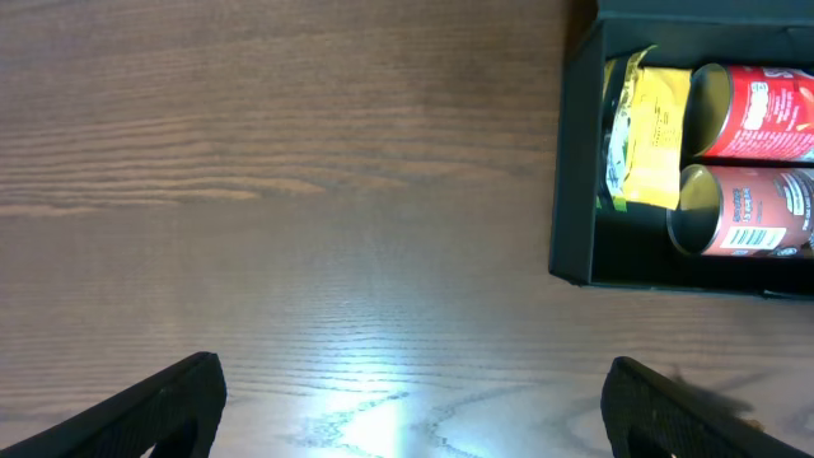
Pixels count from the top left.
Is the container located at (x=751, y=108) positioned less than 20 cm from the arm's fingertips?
Nope
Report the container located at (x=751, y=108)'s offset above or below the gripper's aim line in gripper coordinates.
2.4 cm up
